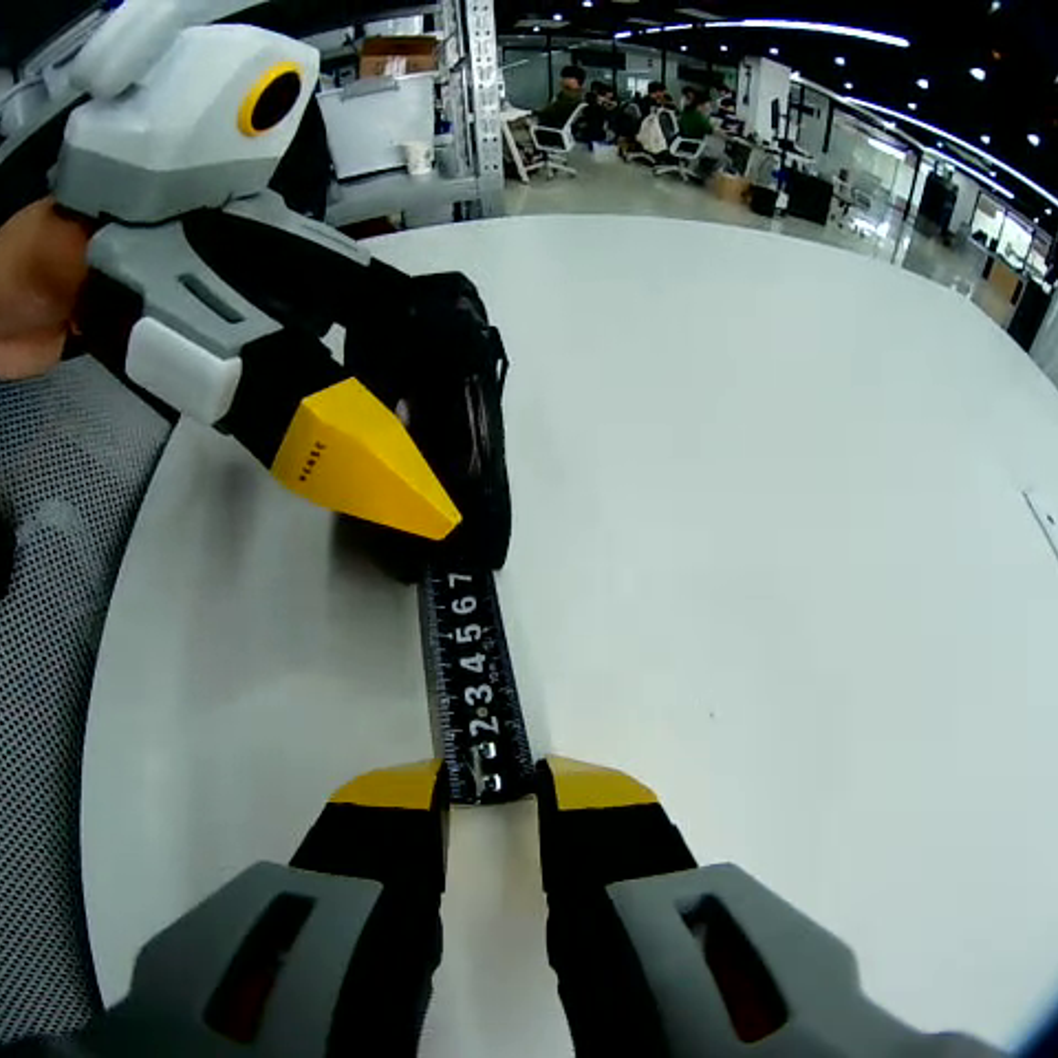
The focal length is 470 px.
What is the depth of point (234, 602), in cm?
16.5
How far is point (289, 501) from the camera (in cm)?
19.3
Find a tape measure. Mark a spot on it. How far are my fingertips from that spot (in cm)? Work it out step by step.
Where the fingertips would meet: pixel (494, 755), depth ~ 12.5 cm
Tape measure: pixel (479, 728), depth ~ 11.9 cm
Ahead = object depth - fingertip depth = 11.9 - 12.5 = -0.6 cm
Right of the fingertips ~ -0.4 cm
Down from the fingertips ~ -1.2 cm
Distance = sqrt(ahead**2 + right**2 + down**2) = sqrt((-0.6)**2 + (-0.4)**2 + (-1.2)**2) = 1.4 cm
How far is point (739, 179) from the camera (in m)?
2.707
